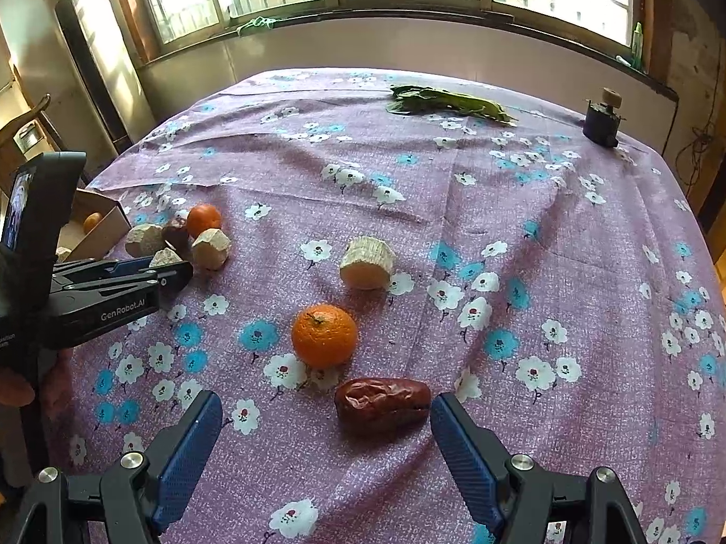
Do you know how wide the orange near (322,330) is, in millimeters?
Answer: 36 millimeters
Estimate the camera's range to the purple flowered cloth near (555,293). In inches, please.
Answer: 7.4 inches
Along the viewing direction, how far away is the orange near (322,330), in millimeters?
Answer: 171 millimeters
